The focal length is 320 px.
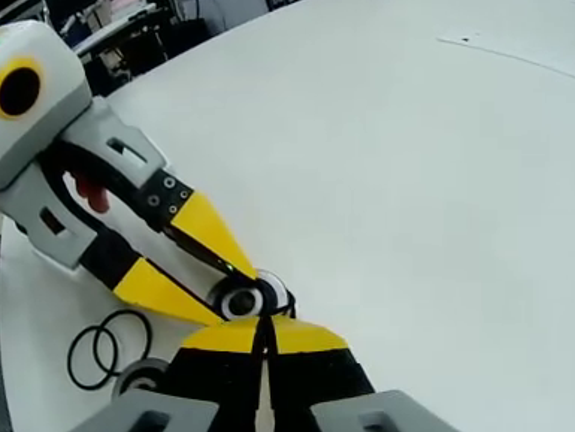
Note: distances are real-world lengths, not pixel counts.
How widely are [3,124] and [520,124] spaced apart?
0.335 m

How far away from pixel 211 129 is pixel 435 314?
0.256m

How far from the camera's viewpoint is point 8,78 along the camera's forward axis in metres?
0.084

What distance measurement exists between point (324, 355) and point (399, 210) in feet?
0.389

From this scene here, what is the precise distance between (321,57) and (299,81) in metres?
0.068

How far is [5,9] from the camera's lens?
100.21 inches

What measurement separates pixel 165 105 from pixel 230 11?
6.504 feet

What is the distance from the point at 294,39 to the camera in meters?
0.440

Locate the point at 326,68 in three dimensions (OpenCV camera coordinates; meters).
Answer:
(0.049, -0.170, 0.339)

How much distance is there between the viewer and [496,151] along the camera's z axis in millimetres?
189

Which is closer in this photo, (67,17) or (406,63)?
(406,63)

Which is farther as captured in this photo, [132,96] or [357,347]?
[132,96]

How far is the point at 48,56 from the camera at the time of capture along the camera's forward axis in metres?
0.098

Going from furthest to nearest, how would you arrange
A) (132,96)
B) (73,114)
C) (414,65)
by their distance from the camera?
1. (132,96)
2. (414,65)
3. (73,114)

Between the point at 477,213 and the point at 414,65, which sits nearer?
the point at 477,213

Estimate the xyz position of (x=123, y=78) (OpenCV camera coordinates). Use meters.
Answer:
(-1.813, -1.489, 2.925)

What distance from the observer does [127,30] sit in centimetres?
53.0

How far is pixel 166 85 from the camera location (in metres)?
0.433

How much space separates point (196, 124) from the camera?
0.315m

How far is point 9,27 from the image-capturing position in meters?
0.080

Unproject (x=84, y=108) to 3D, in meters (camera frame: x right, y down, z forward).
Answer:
(-0.111, -0.056, 0.140)

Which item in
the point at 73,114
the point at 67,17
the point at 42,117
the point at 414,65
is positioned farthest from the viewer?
the point at 67,17

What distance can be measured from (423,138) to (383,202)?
0.072 meters
